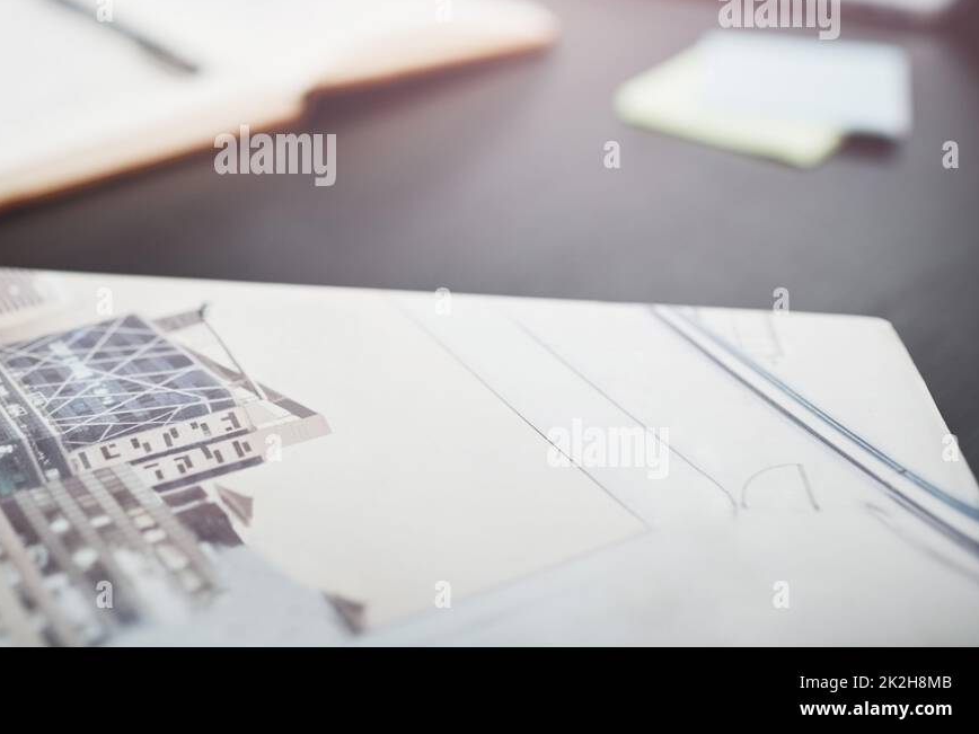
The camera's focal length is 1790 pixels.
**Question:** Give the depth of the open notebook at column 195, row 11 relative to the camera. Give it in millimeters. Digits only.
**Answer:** 739

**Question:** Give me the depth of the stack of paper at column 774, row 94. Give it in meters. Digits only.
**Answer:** 0.699

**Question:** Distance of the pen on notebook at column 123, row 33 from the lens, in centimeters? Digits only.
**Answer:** 72.9

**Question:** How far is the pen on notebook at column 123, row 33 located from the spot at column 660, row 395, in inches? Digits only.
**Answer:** 12.3

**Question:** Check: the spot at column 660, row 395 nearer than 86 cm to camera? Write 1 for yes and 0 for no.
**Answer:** 1

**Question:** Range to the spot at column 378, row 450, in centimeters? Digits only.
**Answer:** 48.0

